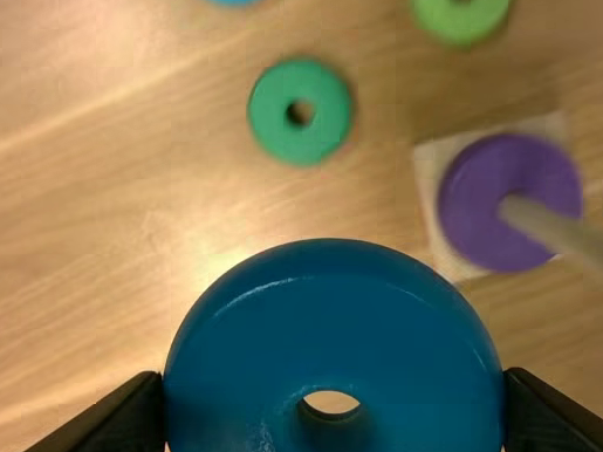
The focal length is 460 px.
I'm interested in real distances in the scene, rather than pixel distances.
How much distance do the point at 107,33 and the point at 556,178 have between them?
0.261 metres

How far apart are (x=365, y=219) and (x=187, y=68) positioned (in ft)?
0.450

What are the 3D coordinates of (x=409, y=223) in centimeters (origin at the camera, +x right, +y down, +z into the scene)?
(6.7, -0.2, 28.0)

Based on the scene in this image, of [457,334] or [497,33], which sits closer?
[457,334]

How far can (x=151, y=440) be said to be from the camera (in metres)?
0.076

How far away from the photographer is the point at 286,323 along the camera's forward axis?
0.081 m

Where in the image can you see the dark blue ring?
[333,294]

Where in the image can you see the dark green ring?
(265,113)

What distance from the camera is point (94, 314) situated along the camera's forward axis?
30.8 centimetres

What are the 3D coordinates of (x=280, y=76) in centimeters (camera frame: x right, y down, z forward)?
(-1.1, -8.0, 24.8)

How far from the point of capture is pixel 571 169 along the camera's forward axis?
231 mm

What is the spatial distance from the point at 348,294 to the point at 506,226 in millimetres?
192

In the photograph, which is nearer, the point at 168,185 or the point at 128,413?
the point at 128,413

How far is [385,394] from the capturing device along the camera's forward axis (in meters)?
0.082

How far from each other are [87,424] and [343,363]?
42 mm

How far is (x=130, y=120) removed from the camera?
0.277 m

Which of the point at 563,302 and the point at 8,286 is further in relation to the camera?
the point at 8,286

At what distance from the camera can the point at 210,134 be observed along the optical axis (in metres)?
0.276

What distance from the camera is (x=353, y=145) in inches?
10.72
